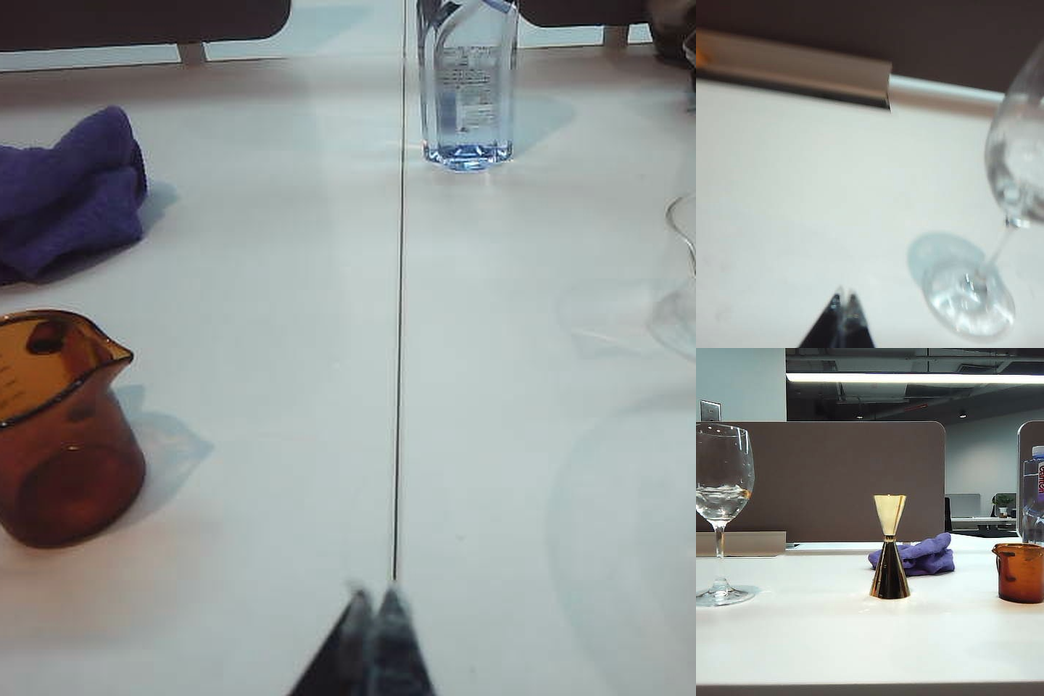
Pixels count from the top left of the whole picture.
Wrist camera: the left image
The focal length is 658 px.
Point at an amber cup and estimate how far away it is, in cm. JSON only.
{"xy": [50, 428], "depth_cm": 19.8}
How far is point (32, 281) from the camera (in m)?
0.355
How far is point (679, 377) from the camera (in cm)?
28.2
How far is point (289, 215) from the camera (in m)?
0.402
